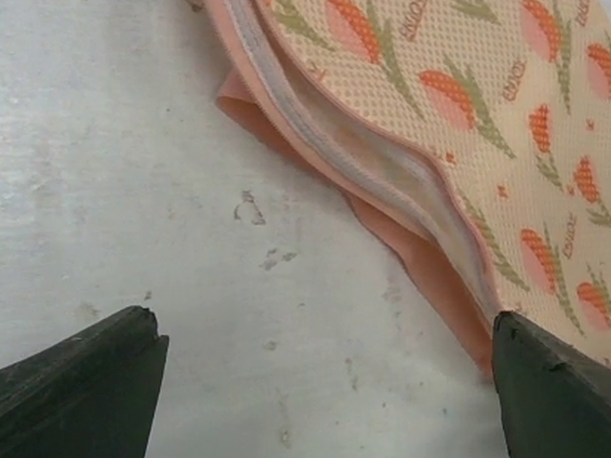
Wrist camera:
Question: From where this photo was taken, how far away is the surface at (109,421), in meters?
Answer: About 0.118 m.

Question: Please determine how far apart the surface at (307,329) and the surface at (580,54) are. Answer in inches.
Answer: Close to 7.0 in.

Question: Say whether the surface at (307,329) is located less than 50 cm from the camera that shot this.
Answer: yes

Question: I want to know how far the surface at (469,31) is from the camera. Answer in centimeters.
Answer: 26.1 cm, roughly.

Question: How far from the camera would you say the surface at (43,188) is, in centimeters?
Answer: 21.1 cm, roughly.

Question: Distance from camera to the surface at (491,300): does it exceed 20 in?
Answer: no

